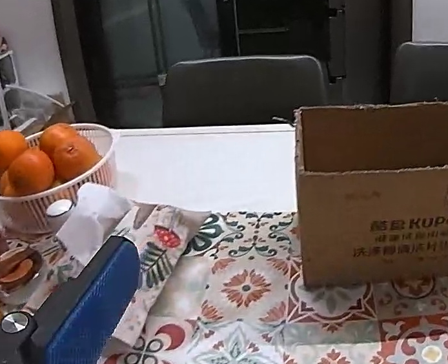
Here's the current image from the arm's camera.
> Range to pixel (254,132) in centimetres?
76.9 cm
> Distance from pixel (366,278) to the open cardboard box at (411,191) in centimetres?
12.0 cm
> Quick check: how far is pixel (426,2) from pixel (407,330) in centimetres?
137.8 cm
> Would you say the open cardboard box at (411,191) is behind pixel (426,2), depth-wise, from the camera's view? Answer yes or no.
no
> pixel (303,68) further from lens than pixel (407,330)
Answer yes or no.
yes
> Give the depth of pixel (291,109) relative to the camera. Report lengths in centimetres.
82.2 cm
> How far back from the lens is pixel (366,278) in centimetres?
39.4 cm
